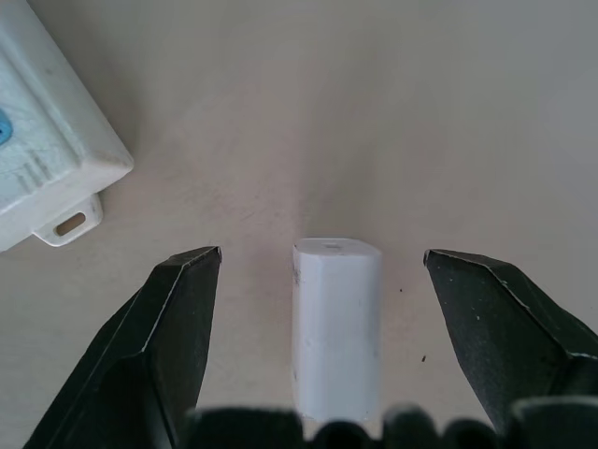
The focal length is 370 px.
Input: dist the small white boxy charger seen at (337, 328) to the surface at (300, 176)?
Output: 5.8 centimetres
Input: How far back from the lens is the surface at (319, 278)?
Output: 9.8 centimetres
Input: The small white boxy charger seen at (337, 328) is less than 25 centimetres from camera, true?
Output: Yes
Input: In terms of distance to the camera, which is greater: the surface at (554, 375) or the surface at (300, 176)?
Output: The surface at (300, 176)
Input: How far away does the surface at (505, 279) sit from the point where this was shot?
Output: 7.2 centimetres
Input: Determine the distance from the surface at (540, 398) to the surface at (319, 278).
Output: 5.2 centimetres
